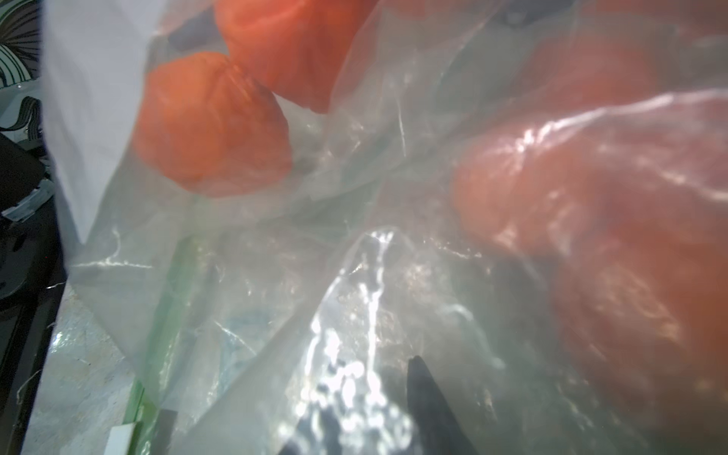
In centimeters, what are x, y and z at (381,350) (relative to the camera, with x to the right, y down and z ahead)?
(0.5, 5.1, 11.0)

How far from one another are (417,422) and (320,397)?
0.029 metres

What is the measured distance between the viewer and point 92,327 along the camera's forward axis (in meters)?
0.151

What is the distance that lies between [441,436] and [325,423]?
0.030 meters

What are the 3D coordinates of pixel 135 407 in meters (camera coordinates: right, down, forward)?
(-0.117, 0.084, 0.126)

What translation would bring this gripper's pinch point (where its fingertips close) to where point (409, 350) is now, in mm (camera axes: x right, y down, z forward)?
(16, 0, 16)

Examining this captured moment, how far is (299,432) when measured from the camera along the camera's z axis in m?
0.062

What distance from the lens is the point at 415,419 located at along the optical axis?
75 mm

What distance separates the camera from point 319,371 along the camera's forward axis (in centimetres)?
11.0

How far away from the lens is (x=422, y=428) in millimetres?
70

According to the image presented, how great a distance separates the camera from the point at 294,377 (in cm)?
11.3

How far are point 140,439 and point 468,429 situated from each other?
0.147 m

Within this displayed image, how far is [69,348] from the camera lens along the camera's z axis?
0.479 feet

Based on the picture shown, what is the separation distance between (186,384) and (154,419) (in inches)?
0.65

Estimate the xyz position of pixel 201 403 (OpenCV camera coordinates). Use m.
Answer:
(-0.082, 0.081, 0.124)

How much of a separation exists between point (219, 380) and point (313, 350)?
2.16 inches

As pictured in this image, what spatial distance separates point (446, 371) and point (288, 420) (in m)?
0.069

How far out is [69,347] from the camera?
146 mm

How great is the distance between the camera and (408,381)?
89 mm
